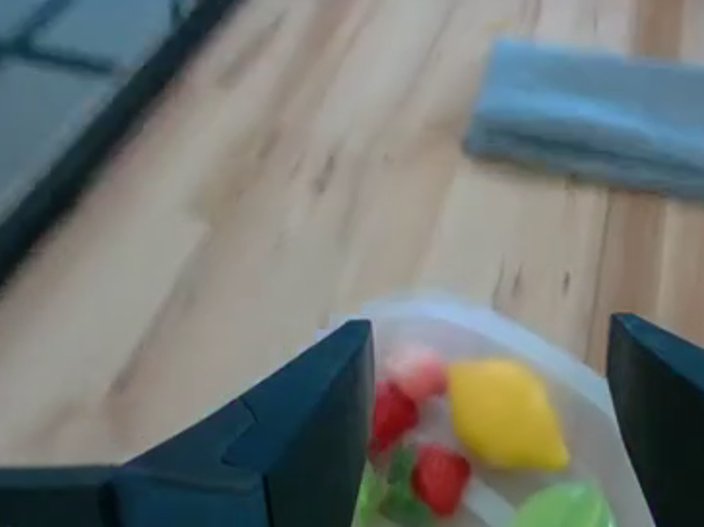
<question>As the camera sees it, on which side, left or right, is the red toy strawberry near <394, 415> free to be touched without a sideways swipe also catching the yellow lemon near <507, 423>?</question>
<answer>Left.</answer>
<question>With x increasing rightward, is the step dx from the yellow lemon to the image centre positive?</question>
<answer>No.</answer>
